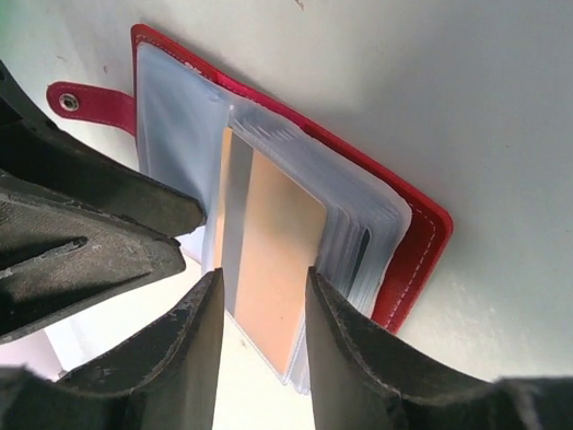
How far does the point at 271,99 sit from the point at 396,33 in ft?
0.171

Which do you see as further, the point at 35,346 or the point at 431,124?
the point at 35,346

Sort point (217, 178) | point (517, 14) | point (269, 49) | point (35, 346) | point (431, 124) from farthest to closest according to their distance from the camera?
point (35, 346) → point (217, 178) → point (269, 49) → point (431, 124) → point (517, 14)

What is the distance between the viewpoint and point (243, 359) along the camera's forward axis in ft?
0.830

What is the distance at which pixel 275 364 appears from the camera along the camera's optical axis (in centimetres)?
18.5

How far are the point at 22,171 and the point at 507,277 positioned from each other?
18.9 cm

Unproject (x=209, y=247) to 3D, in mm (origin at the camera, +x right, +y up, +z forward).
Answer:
(-34, -14, 204)

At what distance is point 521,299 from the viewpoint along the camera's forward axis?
4.87 inches

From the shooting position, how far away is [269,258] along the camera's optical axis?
0.165 meters

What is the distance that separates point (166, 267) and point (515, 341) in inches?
4.58

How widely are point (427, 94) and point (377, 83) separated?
0.050 ft

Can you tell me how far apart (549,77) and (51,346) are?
2.762 ft

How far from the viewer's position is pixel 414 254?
13.6cm

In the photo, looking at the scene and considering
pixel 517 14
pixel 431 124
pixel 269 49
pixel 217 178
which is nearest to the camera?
pixel 517 14

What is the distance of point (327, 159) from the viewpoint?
144 millimetres

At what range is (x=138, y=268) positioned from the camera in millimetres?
172

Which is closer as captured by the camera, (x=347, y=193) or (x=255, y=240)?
(x=347, y=193)

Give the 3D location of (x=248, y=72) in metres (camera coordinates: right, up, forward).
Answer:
(-0.014, 0.050, 0.168)

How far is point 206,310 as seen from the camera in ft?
0.350

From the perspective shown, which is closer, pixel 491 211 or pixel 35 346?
pixel 491 211

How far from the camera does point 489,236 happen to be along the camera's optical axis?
12.4cm

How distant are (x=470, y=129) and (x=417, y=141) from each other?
0.61 inches

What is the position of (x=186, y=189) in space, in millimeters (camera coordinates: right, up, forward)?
(-44, 11, 205)
